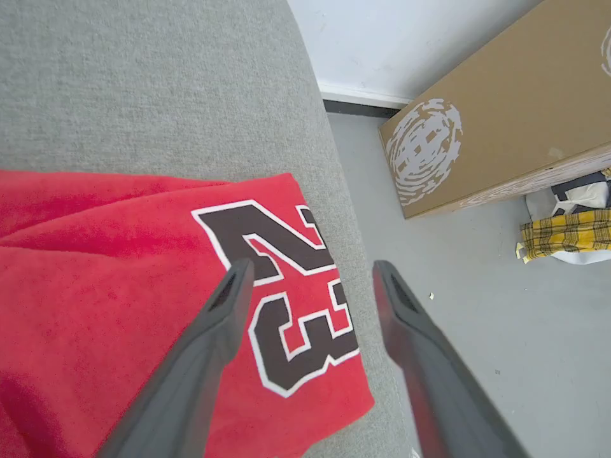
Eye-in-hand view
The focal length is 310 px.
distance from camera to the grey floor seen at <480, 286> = 78.6 cm
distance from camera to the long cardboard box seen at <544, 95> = 47.3 cm
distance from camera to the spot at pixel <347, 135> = 70.5 cm
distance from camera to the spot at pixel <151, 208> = 13.3 cm
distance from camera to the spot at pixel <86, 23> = 16.8 cm
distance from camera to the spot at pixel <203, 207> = 14.2 cm
